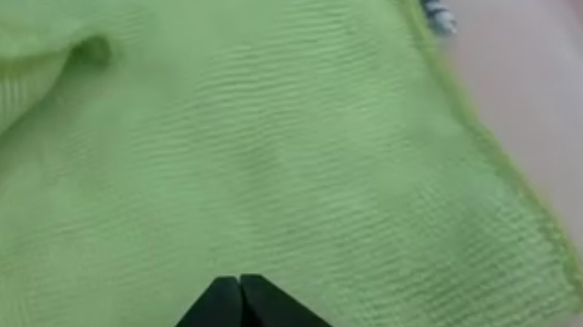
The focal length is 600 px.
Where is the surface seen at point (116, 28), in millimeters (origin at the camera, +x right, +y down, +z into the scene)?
(-50, -39, 167)

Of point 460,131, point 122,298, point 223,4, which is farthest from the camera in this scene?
point 223,4

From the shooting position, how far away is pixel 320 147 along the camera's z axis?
0.148 m

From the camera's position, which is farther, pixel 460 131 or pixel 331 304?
pixel 460 131

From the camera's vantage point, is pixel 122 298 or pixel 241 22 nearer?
pixel 122 298

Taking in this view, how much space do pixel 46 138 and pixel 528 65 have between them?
12.6cm

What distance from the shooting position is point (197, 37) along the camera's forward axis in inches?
6.48

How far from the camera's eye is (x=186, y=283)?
130mm

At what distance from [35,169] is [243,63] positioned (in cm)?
6.1

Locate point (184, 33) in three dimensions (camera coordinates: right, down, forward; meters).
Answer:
(-0.030, -0.036, 0.165)

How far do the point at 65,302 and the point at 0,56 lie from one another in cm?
5.9

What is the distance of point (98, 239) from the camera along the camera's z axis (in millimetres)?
135

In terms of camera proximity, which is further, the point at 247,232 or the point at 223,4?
the point at 223,4

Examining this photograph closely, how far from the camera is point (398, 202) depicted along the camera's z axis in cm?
14.1

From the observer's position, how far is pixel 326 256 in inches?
5.30

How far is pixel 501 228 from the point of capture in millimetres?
136

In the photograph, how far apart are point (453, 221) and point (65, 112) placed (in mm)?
98

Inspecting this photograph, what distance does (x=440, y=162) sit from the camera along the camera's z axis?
5.74 inches

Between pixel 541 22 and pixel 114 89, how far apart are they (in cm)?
11.6

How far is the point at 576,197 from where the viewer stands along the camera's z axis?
148 millimetres

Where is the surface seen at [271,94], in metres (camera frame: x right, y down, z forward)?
(-0.006, -0.017, 0.155)

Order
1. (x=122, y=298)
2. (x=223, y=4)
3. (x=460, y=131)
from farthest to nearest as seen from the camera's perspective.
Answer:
(x=223, y=4), (x=460, y=131), (x=122, y=298)

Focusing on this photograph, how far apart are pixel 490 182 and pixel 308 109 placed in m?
0.045
